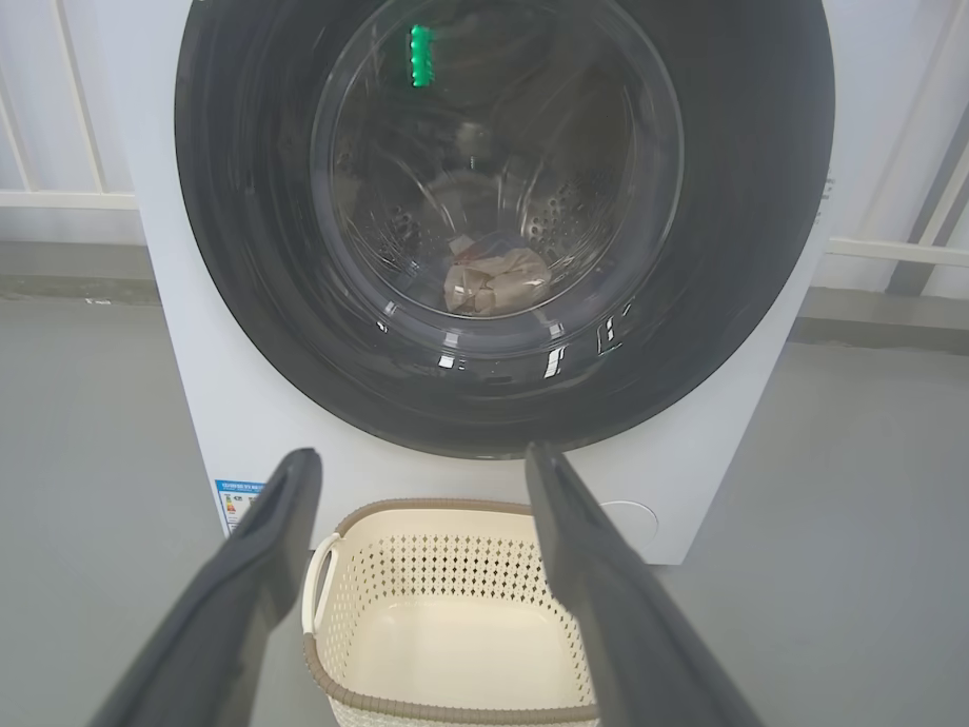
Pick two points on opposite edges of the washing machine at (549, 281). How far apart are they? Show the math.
True size: about 56.6 cm
Endpoints: (157, 281), (808, 281)
Apparent size = 808 - 157 = 651 px
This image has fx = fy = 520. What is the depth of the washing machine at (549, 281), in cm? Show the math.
Distance from the camera = focal length * true size / apparent size = 520 * 56.6 / 651 = 45.2 cm
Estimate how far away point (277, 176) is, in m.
0.40
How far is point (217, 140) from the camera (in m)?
0.36
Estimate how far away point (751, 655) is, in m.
0.54
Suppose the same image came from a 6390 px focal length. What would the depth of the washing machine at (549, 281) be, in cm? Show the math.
Distance from the camera = focal length * true size / apparent size = 6390 * 56.6 / 651 = 555.6 cm
